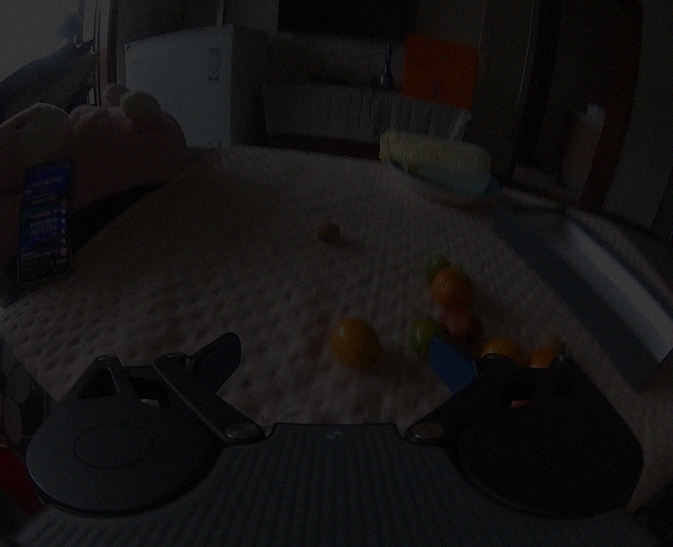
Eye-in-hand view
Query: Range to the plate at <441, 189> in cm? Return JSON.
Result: {"estimate_cm": 43.7}
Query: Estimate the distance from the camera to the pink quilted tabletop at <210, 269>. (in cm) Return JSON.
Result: {"estimate_cm": 28.3}
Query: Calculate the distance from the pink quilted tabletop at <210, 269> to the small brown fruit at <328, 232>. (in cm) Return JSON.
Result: {"estimate_cm": 12.8}
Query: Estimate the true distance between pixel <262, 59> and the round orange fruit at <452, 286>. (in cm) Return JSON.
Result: {"estimate_cm": 211.6}
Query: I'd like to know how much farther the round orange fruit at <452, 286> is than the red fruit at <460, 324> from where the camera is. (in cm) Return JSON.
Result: {"estimate_cm": 3.6}
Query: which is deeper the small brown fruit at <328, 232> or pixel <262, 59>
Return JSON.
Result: {"estimate": "pixel <262, 59>"}
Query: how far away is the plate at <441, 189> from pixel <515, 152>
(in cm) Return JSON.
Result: {"estimate_cm": 201.9}
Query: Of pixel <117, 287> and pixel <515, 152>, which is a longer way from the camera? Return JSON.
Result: {"estimate": "pixel <515, 152>"}
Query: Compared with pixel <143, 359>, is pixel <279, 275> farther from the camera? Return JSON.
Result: {"estimate": true}
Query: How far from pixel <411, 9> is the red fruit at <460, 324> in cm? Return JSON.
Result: {"estimate_cm": 212.2}
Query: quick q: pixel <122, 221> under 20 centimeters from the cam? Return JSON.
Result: {"estimate": false}
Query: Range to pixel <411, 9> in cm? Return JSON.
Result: {"estimate_cm": 147.4}
